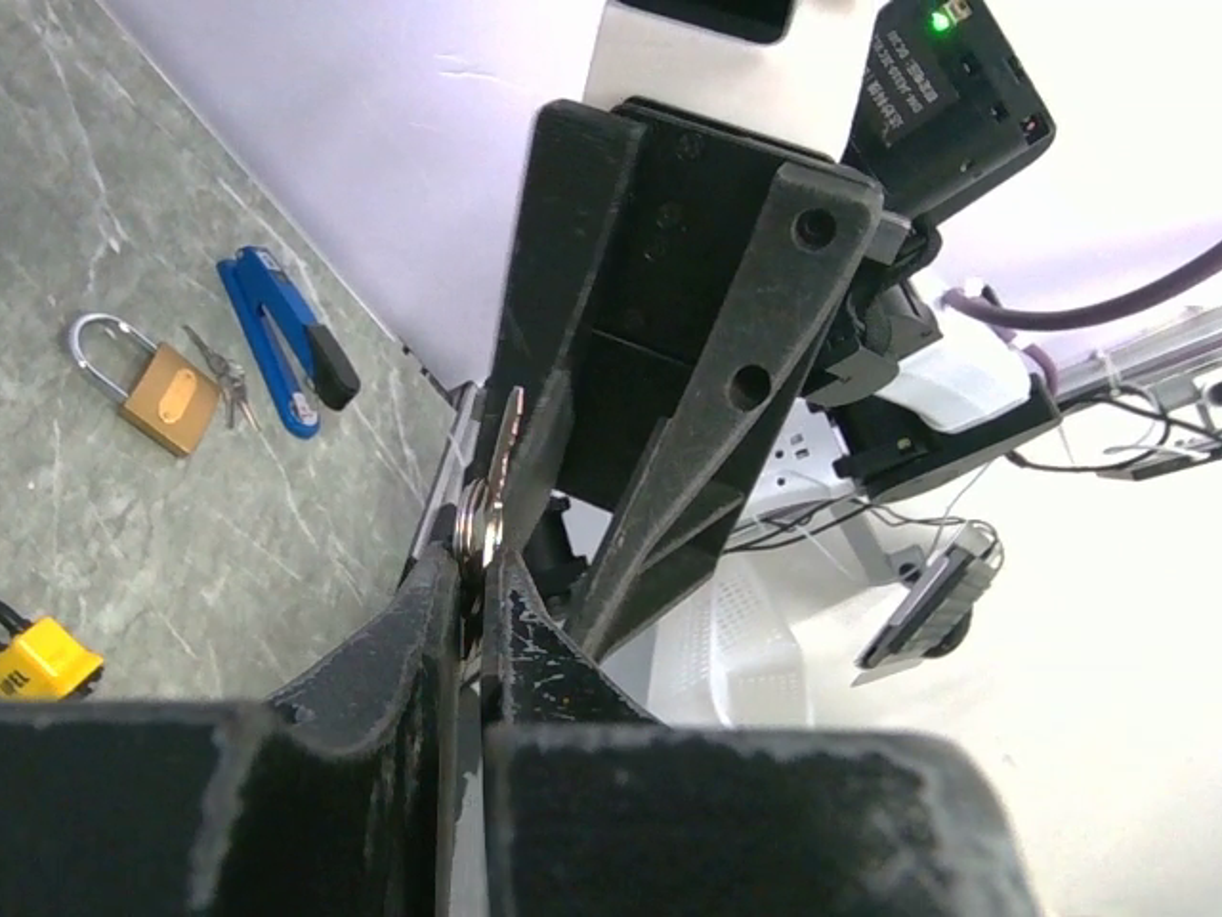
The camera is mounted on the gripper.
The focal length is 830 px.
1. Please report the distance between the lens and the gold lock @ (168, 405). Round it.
53 centimetres.
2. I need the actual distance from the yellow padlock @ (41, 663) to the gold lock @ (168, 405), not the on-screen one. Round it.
20 centimetres.
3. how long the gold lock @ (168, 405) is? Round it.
10 centimetres.
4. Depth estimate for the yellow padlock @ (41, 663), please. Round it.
37 centimetres.
